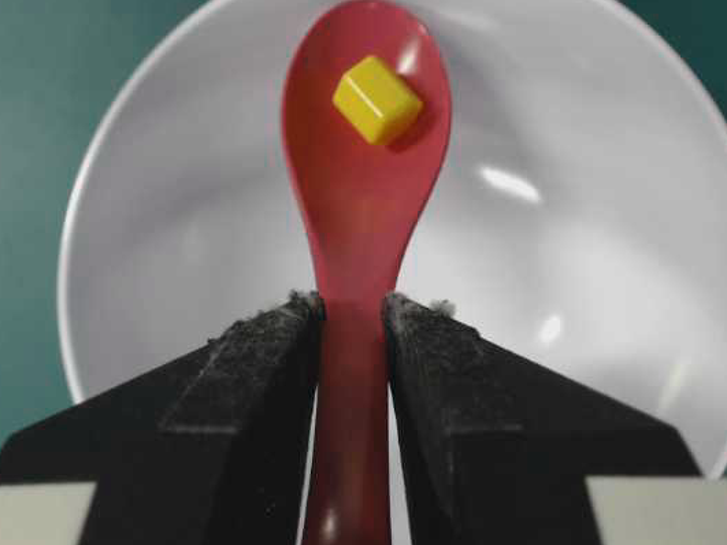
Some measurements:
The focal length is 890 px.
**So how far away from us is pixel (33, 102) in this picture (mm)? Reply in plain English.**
Measured from the camera, pixel (33, 102) is 275 mm away.

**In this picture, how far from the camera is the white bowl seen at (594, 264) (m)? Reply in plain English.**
From where the picture was taken, the white bowl seen at (594, 264) is about 0.233 m away.

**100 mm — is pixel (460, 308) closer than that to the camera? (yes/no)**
no

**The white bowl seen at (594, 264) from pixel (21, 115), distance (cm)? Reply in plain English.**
The 3D distance between the white bowl seen at (594, 264) and pixel (21, 115) comes to 17.8 cm.

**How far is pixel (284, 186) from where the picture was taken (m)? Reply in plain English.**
Pixel (284, 186) is at a depth of 0.251 m.

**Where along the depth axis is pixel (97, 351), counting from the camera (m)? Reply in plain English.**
The estimated depth of pixel (97, 351) from the camera is 0.216 m.

